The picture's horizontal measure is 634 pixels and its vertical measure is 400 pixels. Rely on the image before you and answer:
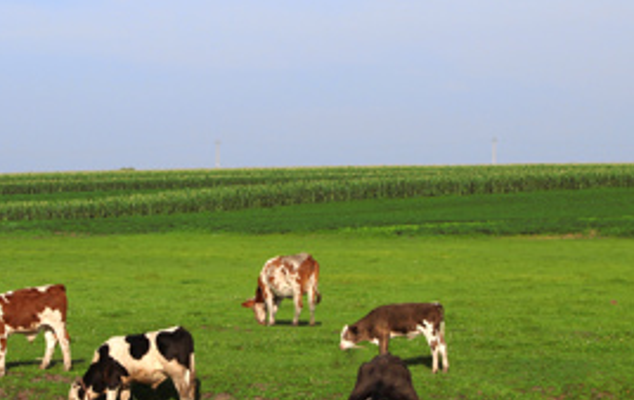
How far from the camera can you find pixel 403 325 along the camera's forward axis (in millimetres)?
23690

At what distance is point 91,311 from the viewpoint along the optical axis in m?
31.4

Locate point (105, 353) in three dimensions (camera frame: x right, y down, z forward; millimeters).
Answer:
(-3680, 2687, 18996)

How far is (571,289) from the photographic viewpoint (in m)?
37.5

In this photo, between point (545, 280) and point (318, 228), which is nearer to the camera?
point (545, 280)

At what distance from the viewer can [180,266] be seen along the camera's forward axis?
46688 mm

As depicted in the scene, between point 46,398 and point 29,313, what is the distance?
2845mm

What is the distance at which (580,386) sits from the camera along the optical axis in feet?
70.8

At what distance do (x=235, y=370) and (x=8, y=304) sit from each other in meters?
4.83

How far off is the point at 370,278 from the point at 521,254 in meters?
11.5

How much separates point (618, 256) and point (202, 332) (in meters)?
27.2

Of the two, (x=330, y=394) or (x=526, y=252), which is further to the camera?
(x=526, y=252)

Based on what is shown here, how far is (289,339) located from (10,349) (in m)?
6.69

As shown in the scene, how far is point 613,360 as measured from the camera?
23.5 m

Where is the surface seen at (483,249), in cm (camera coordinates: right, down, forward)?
(781, 236, 5392)

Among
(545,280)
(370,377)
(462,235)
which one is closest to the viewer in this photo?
(370,377)

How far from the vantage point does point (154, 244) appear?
192ft

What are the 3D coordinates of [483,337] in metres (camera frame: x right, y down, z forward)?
(3.92, 3.27, 27.07)

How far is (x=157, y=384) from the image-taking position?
20.0 m

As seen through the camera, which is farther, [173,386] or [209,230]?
[209,230]

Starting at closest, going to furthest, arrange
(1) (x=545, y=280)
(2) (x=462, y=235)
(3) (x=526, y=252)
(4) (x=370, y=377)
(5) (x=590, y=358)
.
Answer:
(4) (x=370, y=377), (5) (x=590, y=358), (1) (x=545, y=280), (3) (x=526, y=252), (2) (x=462, y=235)

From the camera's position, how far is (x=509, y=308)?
108 ft

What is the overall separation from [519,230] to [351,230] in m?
9.61
